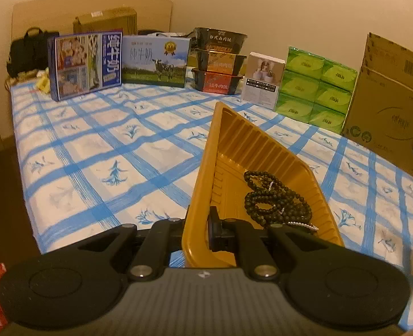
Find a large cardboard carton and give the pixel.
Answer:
[393, 103]

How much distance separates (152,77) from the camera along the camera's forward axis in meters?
0.77

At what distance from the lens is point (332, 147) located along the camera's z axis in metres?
0.56

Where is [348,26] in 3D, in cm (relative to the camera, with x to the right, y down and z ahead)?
(86.1, -83.6, 83.7)

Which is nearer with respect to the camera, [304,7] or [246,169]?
[246,169]

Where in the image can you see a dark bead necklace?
[275, 200]

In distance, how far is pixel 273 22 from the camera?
1.12 m

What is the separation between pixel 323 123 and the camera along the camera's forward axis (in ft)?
2.17

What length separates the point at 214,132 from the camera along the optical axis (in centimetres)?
22.3

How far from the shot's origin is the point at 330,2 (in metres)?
0.82

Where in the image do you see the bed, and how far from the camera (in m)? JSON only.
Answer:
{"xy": [101, 155], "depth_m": 0.365}

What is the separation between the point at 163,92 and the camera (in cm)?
73.2

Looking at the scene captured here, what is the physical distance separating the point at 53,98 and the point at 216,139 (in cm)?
69.2

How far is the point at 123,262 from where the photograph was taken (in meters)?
0.07

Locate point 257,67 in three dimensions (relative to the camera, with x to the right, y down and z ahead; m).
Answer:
(0.184, -0.360, 0.685)

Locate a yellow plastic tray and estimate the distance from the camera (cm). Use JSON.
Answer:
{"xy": [254, 148], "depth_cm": 33.5}

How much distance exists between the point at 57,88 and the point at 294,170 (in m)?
0.72

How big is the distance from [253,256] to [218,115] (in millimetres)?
221

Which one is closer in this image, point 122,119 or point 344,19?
point 122,119

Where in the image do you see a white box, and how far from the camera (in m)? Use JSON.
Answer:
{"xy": [263, 81], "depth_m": 0.699}

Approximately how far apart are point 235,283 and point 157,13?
6.510 feet

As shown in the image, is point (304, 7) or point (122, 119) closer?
point (122, 119)
